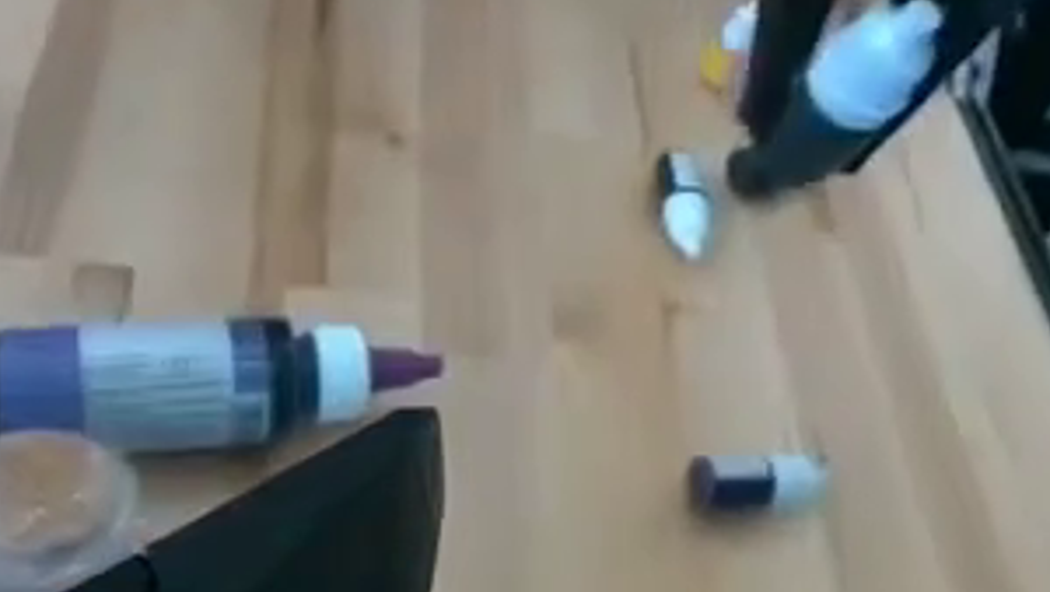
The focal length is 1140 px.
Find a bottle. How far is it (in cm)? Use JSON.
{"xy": [148, 387], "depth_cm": 29.1}
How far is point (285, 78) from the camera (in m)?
0.42
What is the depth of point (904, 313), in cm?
46.6
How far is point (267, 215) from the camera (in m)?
0.38
